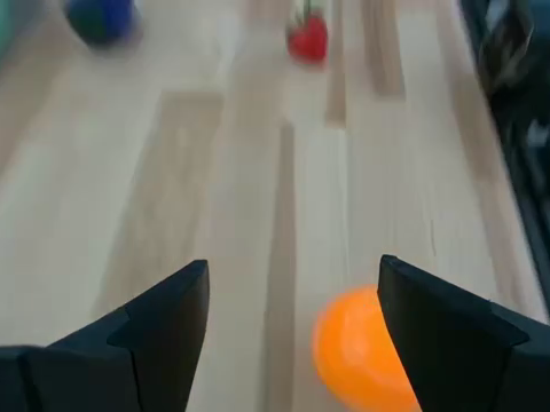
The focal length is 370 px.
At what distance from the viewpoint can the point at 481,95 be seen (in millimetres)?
271

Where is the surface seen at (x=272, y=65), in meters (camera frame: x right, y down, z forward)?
(-0.003, -0.108, 0.288)

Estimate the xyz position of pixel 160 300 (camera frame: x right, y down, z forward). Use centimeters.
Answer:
(-2.4, 2.0, 7.6)

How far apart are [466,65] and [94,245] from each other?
29.2cm

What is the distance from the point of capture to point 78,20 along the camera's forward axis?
0.889ft

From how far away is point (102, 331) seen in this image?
0.06m

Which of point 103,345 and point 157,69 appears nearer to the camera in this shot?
point 103,345

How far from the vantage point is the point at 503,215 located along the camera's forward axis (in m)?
0.22

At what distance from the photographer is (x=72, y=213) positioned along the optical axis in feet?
0.73

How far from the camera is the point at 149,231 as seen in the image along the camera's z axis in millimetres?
216

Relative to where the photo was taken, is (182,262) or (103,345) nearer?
(103,345)

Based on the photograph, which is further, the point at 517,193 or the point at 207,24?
the point at 207,24

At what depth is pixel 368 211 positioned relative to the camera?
224 millimetres

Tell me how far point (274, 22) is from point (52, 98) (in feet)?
0.62

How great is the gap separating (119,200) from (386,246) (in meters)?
0.16

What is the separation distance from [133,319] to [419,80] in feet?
0.90

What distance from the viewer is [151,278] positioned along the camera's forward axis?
20.2 centimetres
